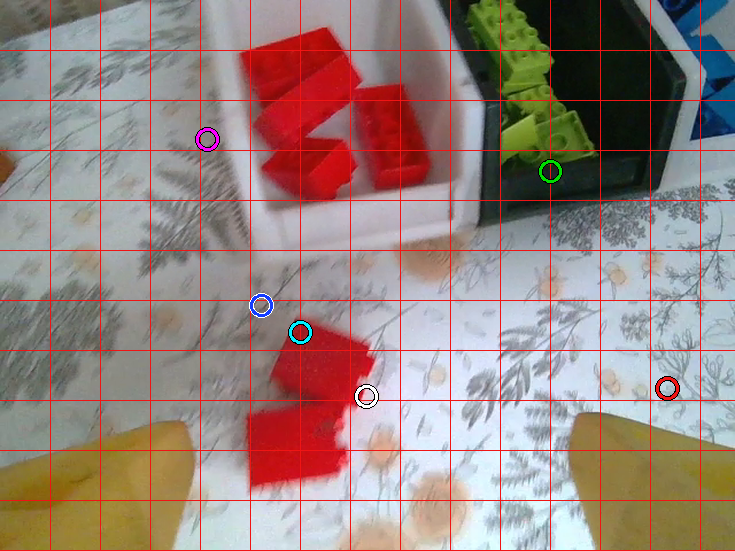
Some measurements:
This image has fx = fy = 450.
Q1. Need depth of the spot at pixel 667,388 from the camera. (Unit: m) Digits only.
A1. 0.254

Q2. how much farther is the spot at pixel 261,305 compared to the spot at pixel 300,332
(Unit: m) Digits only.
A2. 0.034

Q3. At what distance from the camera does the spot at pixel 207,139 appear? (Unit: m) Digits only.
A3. 0.283

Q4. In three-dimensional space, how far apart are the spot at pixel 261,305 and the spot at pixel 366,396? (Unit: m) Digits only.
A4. 0.076

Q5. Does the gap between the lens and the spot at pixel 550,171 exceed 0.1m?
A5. Yes

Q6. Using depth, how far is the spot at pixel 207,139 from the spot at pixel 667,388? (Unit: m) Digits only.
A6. 0.315

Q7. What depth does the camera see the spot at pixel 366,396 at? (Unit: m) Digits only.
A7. 0.234

